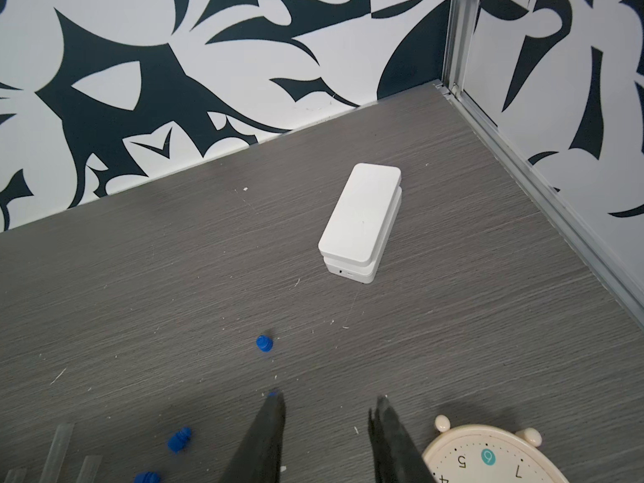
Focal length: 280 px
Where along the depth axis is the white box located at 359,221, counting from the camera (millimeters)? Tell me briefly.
Depth: 343 millimetres.

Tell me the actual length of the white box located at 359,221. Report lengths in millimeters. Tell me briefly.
I'd put the white box located at 359,221 at 149 millimetres.

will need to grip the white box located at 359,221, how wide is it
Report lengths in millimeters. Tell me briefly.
Roughly 77 millimetres.

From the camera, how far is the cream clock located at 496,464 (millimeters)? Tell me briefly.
About 224 millimetres.

